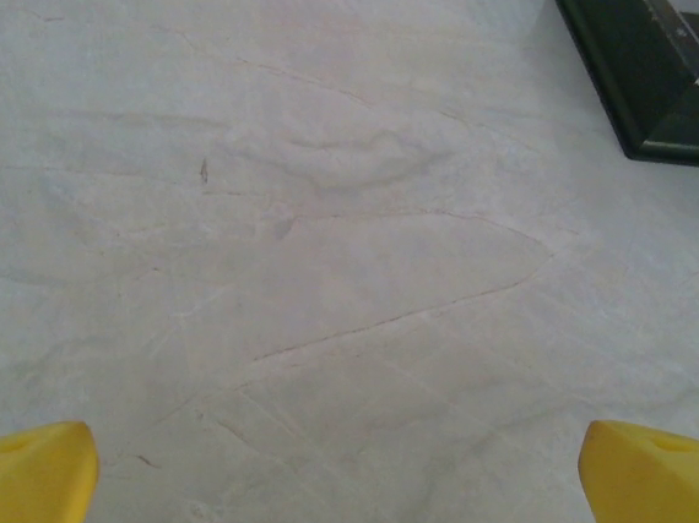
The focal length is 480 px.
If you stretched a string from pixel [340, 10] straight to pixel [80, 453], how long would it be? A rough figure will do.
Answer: ~27 cm
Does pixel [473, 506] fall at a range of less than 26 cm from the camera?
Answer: Yes
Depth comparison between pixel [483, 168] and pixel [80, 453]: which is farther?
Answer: Pixel [483, 168]
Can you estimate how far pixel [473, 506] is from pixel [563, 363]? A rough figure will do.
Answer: ~6 cm
